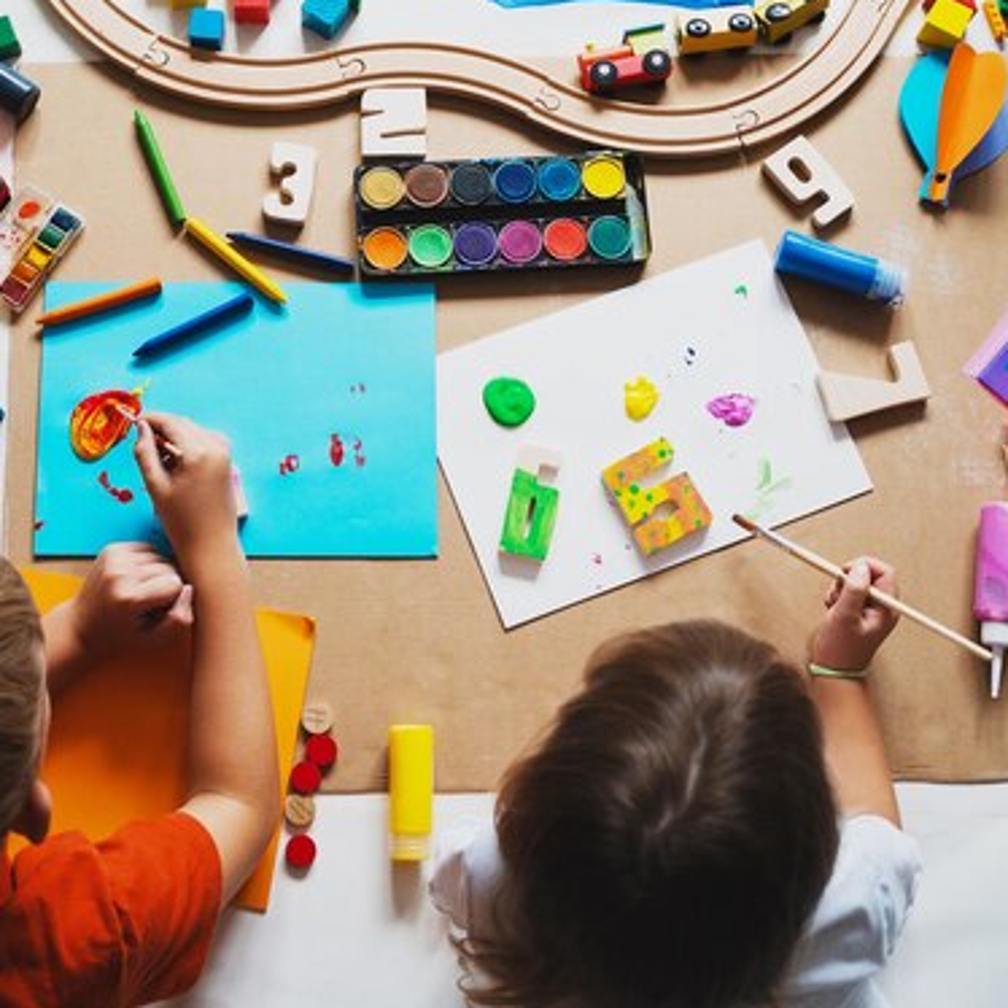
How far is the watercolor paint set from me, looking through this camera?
Approximately 1.60 meters.
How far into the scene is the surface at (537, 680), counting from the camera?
Around 1.53 meters.
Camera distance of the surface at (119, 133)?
I'd say 1.61 meters.
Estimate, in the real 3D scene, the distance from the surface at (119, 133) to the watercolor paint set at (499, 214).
0.29 meters
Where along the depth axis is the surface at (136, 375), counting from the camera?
Around 1.57 meters.
